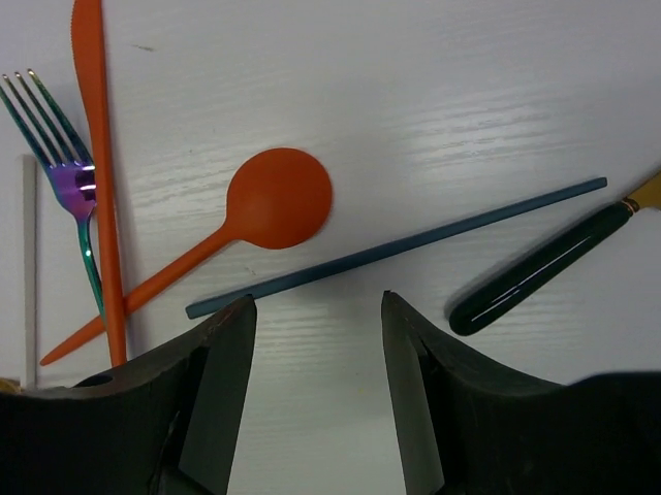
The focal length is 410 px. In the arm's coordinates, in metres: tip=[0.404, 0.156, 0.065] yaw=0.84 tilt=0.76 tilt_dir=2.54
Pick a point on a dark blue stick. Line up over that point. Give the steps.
Dark blue stick: at (328, 268)
Where the gripper would land: (330, 283)
Error right in the picture ~ 0.000 m
Error up in the picture ~ 0.006 m
Picture right, in the arm's axes = (cos(yaw), sin(yaw)) = (cos(0.84), sin(0.84)) = (0.667, 0.745)
Picture up, in the arm's axes = (-sin(yaw), cos(yaw)) = (-0.745, 0.667)
Move = error right * picture right + error up * picture up = 0.000 * (0.667, 0.745) + 0.006 * (-0.745, 0.667) = (-0.004, 0.004) m
Goal = tip + move = (0.404, 0.156) + (-0.004, 0.004) = (0.400, 0.160) m
Length of the move = sqrt((-0.004)**2 + 0.004**2) = 0.006 m
Already lined up (within 0.02 m)? 0.006 < 0.02, so yes
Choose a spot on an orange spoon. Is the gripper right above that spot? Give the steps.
Orange spoon: at (281, 191)
Where the gripper would land: (330, 283)
Error right in the picture ~ -0.019 m
Error up in the picture ~ 0.041 m
Picture right, in the arm's axes = (cos(yaw), sin(yaw)) = (cos(0.84), sin(0.84)) = (0.667, 0.745)
Picture up, in the arm's axes = (-sin(yaw), cos(yaw)) = (-0.745, 0.667)
Move = error right * picture right + error up * picture up = -0.019 * (0.667, 0.745) + 0.041 * (-0.745, 0.667) = (-0.043, 0.013) m
Goal = tip + move = (0.404, 0.156) + (-0.043, 0.013) = (0.361, 0.169) m
Length of the move = sqrt((-0.043)**2 + 0.013**2) = 0.045 m
Lined up (within 0.02 m)? 0.045 >= 0.02, so no
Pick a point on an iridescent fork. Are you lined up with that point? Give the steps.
Iridescent fork: at (67, 164)
Where the gripper would land: (330, 283)
Error right in the picture ~ -0.116 m
Error up in the picture ~ 0.054 m
Picture right, in the arm's axes = (cos(yaw), sin(yaw)) = (cos(0.84), sin(0.84)) = (0.667, 0.745)
Picture up, in the arm's axes = (-sin(yaw), cos(yaw)) = (-0.745, 0.667)
Move = error right * picture right + error up * picture up = -0.116 * (0.667, 0.745) + 0.054 * (-0.745, 0.667) = (-0.118, -0.050) m
Goal = tip + move = (0.404, 0.156) + (-0.118, -0.050) = (0.286, 0.106) m
Length of the move = sqrt((-0.118)**2 + (-0.050)**2) = 0.128 m
Lined up (within 0.02 m)? 0.128 >= 0.02, so no
